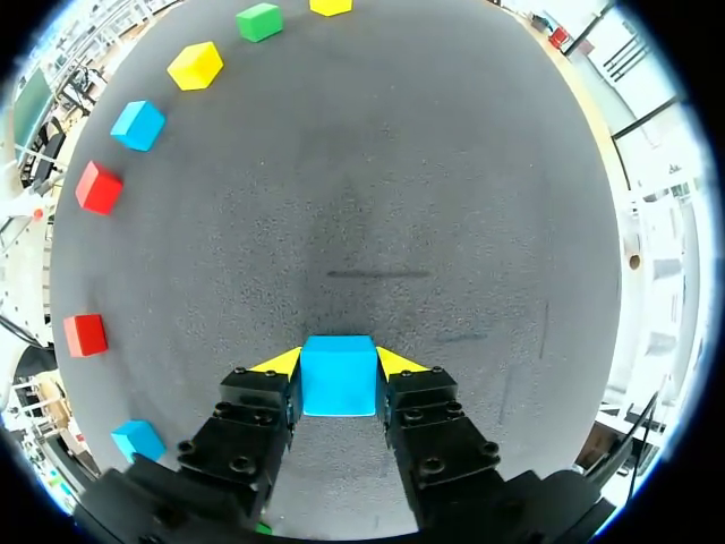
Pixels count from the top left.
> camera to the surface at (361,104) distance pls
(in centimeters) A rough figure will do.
13 cm or so.
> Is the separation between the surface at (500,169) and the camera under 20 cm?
yes
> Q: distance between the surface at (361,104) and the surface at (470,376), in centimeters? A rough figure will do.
Just about 18 cm.
